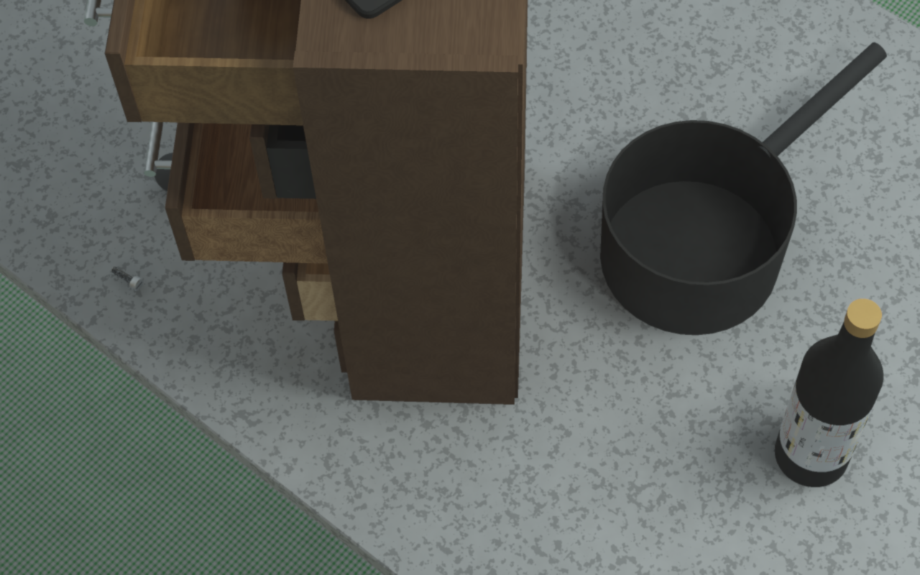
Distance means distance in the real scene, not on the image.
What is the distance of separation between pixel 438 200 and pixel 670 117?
0.589 meters

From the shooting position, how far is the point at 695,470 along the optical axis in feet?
5.869

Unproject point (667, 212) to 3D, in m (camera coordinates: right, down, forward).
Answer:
(0.228, -0.083, 1.934)

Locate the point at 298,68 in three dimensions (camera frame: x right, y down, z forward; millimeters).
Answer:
(-122, -165, 1327)

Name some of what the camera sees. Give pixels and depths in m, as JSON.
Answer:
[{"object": "bottle", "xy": [831, 400], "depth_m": 1.612}]

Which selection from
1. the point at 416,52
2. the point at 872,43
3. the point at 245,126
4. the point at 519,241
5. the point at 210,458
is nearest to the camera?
the point at 416,52

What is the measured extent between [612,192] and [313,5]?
0.601 m

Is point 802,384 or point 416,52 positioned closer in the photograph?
point 416,52

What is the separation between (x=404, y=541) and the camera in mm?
1759

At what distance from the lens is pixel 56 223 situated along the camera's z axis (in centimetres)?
194.9

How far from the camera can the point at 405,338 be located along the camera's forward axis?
5.602 ft

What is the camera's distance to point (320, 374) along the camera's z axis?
185.2cm

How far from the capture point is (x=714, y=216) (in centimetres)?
193.0

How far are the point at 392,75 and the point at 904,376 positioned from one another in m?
0.765

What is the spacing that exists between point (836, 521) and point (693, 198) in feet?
1.307

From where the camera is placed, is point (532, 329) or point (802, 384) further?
point (532, 329)

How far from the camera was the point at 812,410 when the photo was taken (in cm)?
164.1

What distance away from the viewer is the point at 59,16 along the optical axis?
82.27 inches
